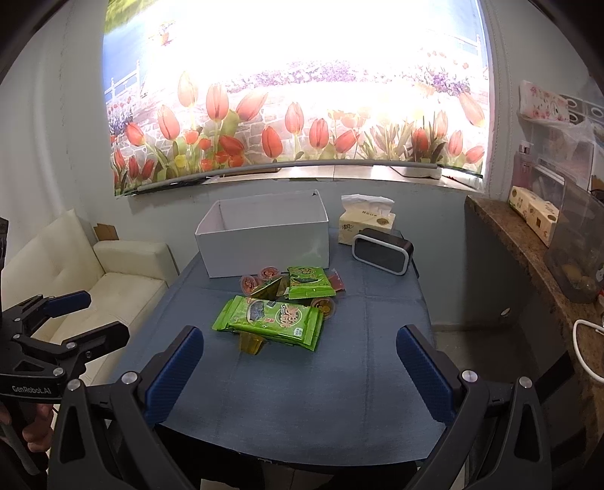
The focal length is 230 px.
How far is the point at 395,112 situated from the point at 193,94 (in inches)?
24.64

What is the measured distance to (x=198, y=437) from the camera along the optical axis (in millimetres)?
236

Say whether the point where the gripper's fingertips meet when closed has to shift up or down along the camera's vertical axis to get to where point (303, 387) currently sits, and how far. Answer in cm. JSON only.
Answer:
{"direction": "down", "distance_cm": 15.0}

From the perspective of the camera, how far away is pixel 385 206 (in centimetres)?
53.3

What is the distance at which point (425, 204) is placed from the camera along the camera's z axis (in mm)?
671

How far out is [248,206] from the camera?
0.640 metres

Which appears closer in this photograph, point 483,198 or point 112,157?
point 483,198

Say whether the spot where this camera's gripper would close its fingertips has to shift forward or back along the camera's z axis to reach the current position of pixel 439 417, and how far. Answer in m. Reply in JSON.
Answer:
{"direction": "back", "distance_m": 0.069}

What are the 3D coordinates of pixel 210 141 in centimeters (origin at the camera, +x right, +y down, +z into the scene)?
(-28.5, -38.7, 64.4)

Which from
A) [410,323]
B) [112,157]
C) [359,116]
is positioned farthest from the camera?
[112,157]

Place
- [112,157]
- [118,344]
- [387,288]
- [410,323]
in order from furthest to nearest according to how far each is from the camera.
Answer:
1. [112,157]
2. [387,288]
3. [410,323]
4. [118,344]

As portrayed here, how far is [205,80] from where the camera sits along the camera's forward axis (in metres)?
0.514

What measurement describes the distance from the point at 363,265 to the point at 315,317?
0.722 ft

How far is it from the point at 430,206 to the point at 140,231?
4.134 ft

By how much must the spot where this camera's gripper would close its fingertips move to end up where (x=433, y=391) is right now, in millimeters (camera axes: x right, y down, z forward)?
(51, 14, -61)

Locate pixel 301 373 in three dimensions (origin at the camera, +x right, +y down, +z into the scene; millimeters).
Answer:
(5, 173, 324)

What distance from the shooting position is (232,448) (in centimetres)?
22.7

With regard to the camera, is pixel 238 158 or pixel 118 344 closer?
pixel 118 344

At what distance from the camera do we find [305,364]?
1.107ft

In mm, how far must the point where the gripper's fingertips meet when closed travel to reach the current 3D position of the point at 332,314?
297

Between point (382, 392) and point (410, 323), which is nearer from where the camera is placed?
point (382, 392)

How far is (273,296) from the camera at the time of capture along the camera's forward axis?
44.4 cm

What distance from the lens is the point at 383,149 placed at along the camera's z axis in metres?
0.623

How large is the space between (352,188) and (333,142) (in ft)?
0.521

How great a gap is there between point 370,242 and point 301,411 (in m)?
0.369

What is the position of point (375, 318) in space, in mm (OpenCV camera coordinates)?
(142, 106, 399)

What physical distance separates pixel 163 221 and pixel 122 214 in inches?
12.00
